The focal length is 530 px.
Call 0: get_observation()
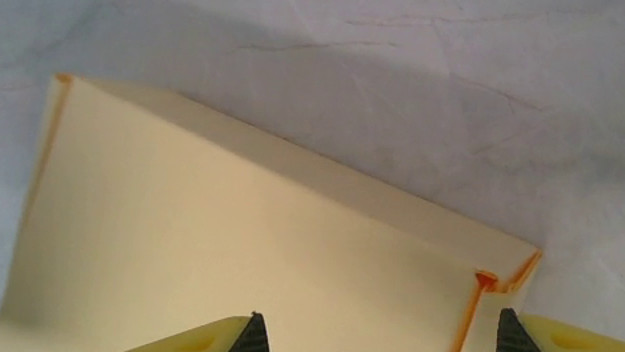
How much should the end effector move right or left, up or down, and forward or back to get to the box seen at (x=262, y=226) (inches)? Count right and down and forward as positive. -1.1, -0.1, 1.3
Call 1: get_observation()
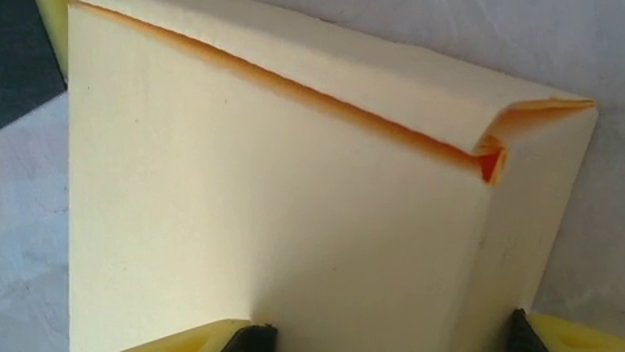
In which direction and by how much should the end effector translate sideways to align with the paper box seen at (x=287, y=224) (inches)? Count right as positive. -0.6
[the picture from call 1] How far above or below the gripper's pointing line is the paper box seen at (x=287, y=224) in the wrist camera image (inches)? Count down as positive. -1.0
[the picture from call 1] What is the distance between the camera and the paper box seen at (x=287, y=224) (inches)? 3.2
